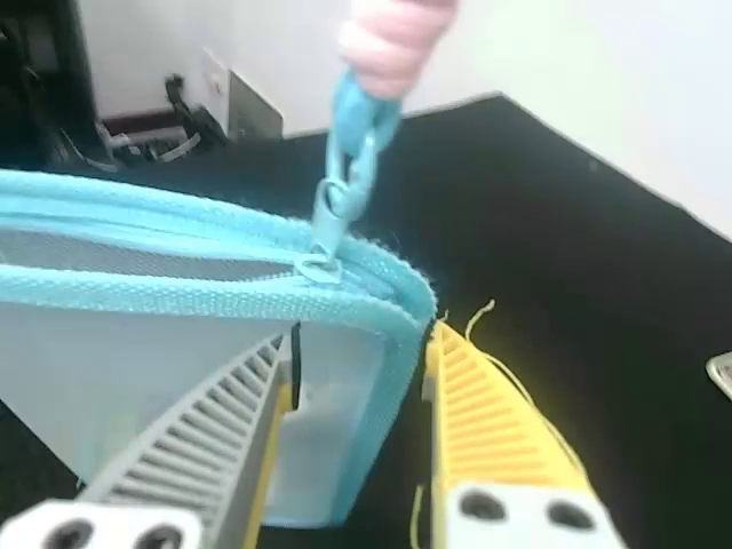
[request] How long would a straight line from pixel column 544, row 269 to pixel column 670, row 426 be? Give it in cm.
[reply] 17.8 cm.
[request] Quick sanity check: pixel column 470, row 259 more than 20 cm out from the camera?
[reply] Yes.
[request] depth of pixel column 448, row 256
Give it in cm.
[reply] 50.6 cm.
[request] the camera and pixel column 654, row 463 more than 20 cm apart?
[reply] Yes.
[request] From this vantage point, how far off is pixel column 670, row 426? Give it in cm.
[reply] 38.2 cm.
